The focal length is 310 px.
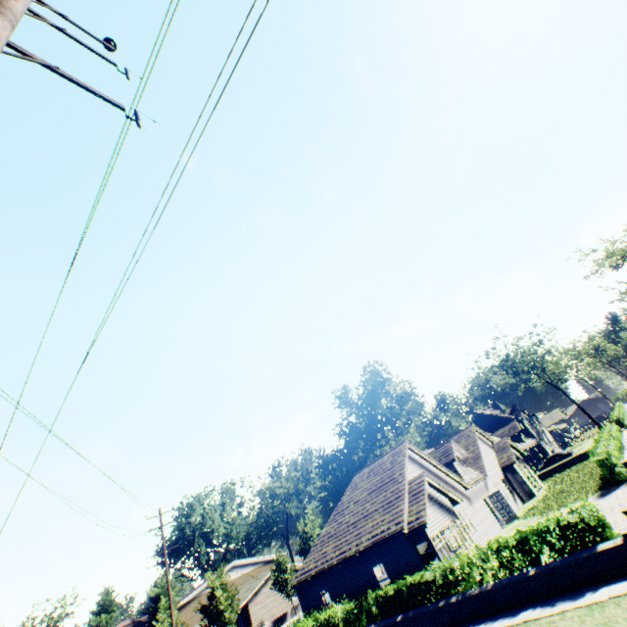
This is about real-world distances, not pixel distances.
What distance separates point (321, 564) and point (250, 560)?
44.3 meters

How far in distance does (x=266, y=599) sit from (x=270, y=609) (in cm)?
126

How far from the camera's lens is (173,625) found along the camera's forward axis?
21172mm

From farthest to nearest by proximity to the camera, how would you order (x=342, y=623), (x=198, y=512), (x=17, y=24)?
(x=198, y=512)
(x=342, y=623)
(x=17, y=24)

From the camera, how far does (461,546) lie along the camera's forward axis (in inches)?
779

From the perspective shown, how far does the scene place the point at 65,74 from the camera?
3070 millimetres

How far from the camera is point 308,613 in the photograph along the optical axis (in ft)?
67.9

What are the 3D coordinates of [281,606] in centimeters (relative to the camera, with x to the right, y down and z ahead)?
(-442, 4074, 4353)

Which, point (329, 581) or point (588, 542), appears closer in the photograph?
point (588, 542)

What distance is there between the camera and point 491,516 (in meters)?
24.3

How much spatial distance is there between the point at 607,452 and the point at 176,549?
87.6m

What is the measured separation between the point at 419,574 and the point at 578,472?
24.8 m

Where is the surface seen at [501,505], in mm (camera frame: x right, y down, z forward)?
(15204, 15522, 25406)

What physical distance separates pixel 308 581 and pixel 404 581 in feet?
30.3

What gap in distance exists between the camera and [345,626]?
1609 centimetres

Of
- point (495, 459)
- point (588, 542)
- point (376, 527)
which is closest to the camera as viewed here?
point (588, 542)

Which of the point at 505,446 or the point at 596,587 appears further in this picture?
the point at 505,446

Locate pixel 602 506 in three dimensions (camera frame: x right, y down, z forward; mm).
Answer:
(15612, 10381, 16906)

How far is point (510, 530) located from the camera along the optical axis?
22.3 metres

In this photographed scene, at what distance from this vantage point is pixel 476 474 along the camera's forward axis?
27.8 m

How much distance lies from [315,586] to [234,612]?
2057 centimetres

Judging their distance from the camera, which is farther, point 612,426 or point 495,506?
point 612,426

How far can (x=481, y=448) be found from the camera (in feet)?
105
